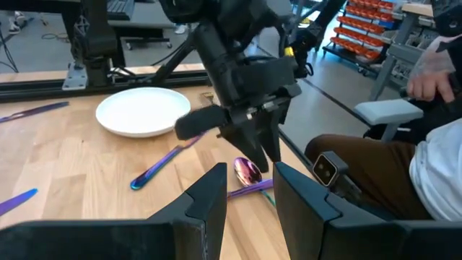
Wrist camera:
Operator: After releasing the iridescent knife at column 15, row 201, which way in the camera image should the wrist move to get to the spoon at column 247, row 172, left or right?
Robot: right
Operator: Which way would a fan aimed from the spoon at column 247, row 172 at the iridescent knife at column 15, row 201 push the air, right or left as seen by the camera?
Robot: left
